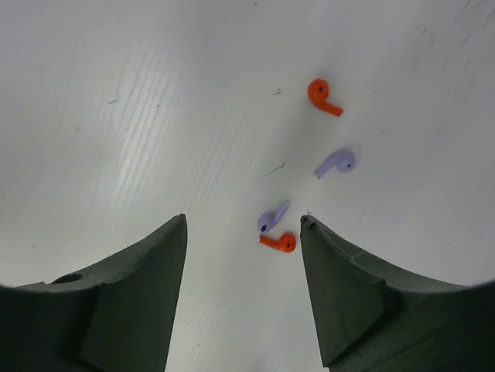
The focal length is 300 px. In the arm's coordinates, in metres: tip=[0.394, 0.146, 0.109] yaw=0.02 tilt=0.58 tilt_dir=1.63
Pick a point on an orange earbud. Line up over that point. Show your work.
Orange earbud: at (319, 89)
Where the gripper would land: (247, 170)
Error right in the picture ≈ 0.052 m
Error up in the picture ≈ 0.062 m
Picture right, in the arm's axes = (cos(yaw), sin(yaw)) = (cos(0.02), sin(0.02)) = (1.000, 0.020)
Picture up, in the arm's axes = (-sin(yaw), cos(yaw)) = (-0.020, 1.000)
Move = error right · picture right + error up · picture up = 0.052 · (1.000, 0.020) + 0.062 · (-0.020, 1.000) = (0.051, 0.063) m
New position = tip + move = (0.394, 0.146) + (0.051, 0.063) = (0.445, 0.209) m
Length of the move = √(0.051² + 0.063²) = 0.081 m
Lined up already (within 0.02 m)? 0.081 ≥ 0.02, so no
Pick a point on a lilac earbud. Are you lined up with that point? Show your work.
Lilac earbud: at (343, 158)
Where the gripper would land: (247, 170)
Error right in the picture ≈ 0.074 m
Error up in the picture ≈ 0.012 m
Picture right, in the arm's axes = (cos(yaw), sin(yaw)) = (cos(0.02), sin(0.02)) = (1.000, 0.020)
Picture up, in the arm's axes = (-sin(yaw), cos(yaw)) = (-0.020, 1.000)
Move = error right · picture right + error up · picture up = 0.074 · (1.000, 0.020) + 0.012 · (-0.020, 1.000) = (0.074, 0.013) m
New position = tip + move = (0.394, 0.146) + (0.074, 0.013) = (0.468, 0.159) m
Length of the move = √(0.074² + 0.013²) = 0.075 m
Lined up (within 0.02 m)? 0.075 ≥ 0.02, so no
